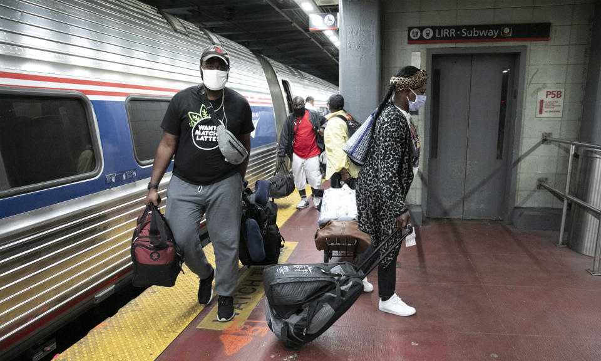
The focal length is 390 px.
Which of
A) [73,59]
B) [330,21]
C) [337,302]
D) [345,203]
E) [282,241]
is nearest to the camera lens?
[337,302]

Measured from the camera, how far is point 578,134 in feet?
16.4

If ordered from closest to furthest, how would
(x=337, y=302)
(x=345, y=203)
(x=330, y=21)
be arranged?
(x=337, y=302)
(x=345, y=203)
(x=330, y=21)

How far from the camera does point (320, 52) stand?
1623 centimetres

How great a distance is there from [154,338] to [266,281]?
953mm

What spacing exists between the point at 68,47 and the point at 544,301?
14.3 ft

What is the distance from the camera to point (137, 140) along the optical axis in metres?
3.80

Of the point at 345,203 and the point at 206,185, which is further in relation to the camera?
the point at 345,203

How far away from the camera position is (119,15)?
12.2 feet

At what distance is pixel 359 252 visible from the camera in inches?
144

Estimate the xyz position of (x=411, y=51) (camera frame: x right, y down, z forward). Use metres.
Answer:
(1.47, -1.71, 5.13)

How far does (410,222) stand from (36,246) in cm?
435

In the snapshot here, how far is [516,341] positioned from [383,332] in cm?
92

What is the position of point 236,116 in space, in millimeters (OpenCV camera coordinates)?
(-487, -492, 2977)

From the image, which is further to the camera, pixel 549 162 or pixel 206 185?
pixel 549 162

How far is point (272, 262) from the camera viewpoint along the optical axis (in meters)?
3.73

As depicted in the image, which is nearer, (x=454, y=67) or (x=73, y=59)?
(x=73, y=59)

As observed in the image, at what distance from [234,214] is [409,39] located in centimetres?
352

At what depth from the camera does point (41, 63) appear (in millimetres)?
2738

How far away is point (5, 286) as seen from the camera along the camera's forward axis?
2.40 meters

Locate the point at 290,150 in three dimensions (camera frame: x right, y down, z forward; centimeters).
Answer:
(-17, -48, 632)

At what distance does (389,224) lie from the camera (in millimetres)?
2916

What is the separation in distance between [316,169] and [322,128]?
0.67 metres
